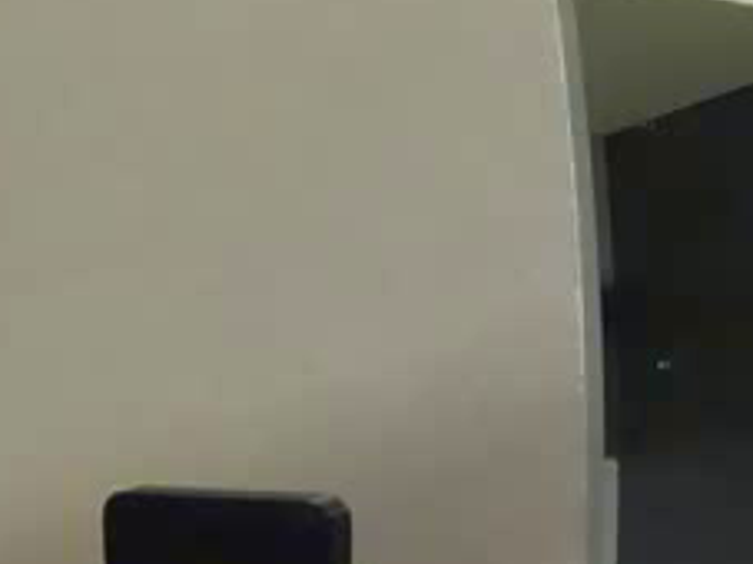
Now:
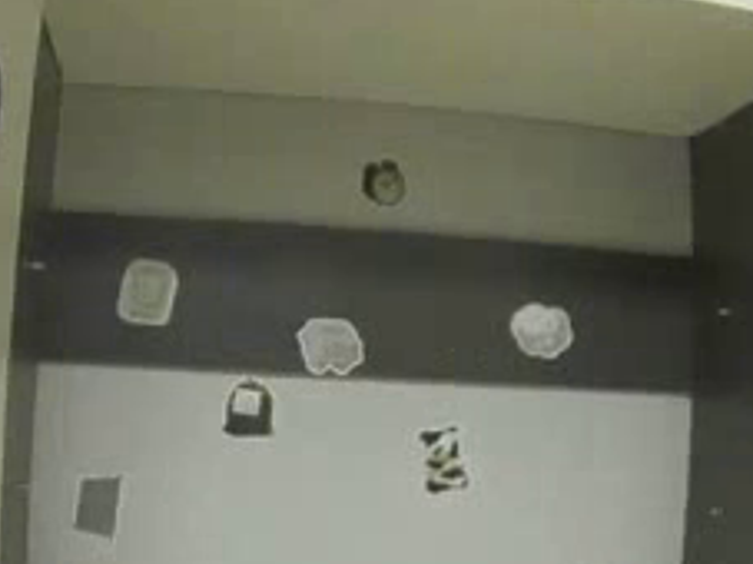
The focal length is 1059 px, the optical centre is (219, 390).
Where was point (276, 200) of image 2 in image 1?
hidden
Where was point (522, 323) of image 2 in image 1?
hidden
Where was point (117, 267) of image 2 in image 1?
out of view
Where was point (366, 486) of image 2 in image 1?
out of view
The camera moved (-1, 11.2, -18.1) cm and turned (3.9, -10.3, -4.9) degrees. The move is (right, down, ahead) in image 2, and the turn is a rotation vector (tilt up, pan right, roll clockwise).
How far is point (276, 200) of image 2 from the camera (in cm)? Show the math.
Same point in image 1: hidden, so can't triangulate
Depth ≈ 75.1 cm
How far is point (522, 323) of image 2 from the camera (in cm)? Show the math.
Same point in image 1: hidden, so can't triangulate
Depth ≈ 76.1 cm
